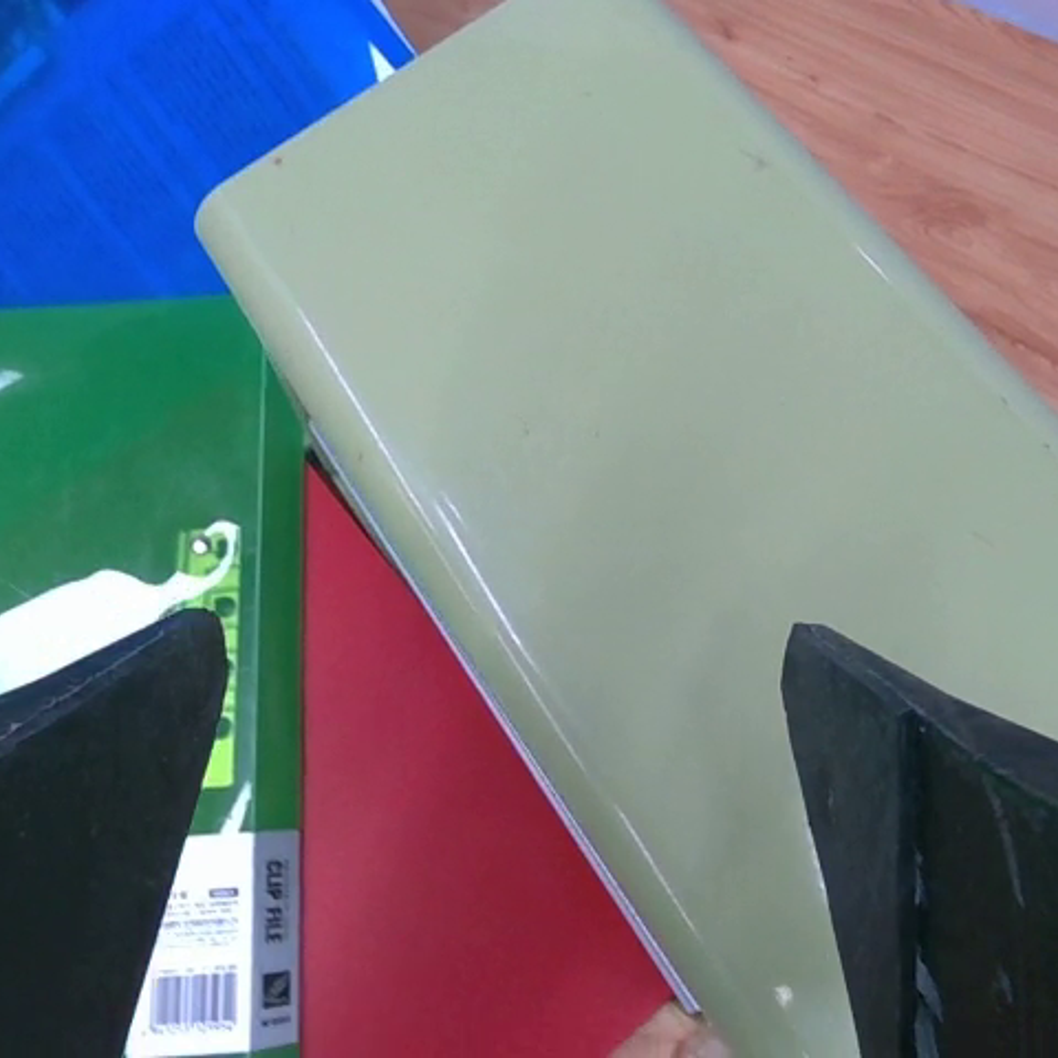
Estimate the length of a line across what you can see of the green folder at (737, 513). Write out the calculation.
Actual size ≈ 14.6 cm
Endpoints: (482, 685), (988, 344)
Apparent size = √((988 - 482)² + (685 - 344)²) = 610 px
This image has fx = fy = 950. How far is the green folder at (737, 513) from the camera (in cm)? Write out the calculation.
Depth = focal length × actual size / apparent size = 950 × 14.6 / 610 = 22.7 cm
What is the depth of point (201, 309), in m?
0.407
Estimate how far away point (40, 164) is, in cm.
40.1
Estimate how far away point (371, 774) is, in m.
0.356
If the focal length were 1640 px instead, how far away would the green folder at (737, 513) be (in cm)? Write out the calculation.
Depth = focal length × actual size / apparent size = 1640 × 14.6 / 610 = 39.3 cm
